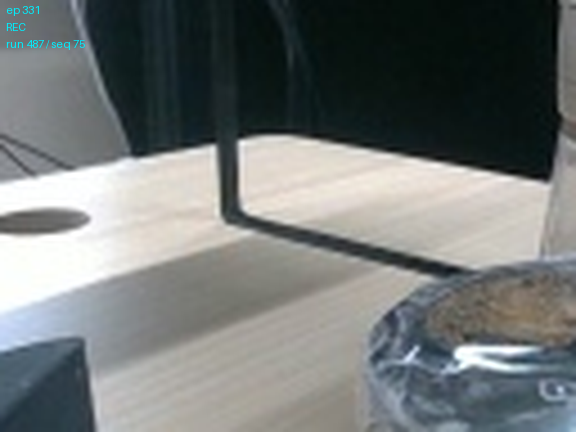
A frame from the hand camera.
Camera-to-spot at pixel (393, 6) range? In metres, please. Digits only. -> 1.377
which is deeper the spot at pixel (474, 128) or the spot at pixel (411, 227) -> spot at pixel (474, 128)
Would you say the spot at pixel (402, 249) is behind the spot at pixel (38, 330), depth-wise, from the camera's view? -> yes
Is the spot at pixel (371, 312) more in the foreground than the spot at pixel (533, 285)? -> no
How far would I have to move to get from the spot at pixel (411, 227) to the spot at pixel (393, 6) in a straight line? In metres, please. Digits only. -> 0.901
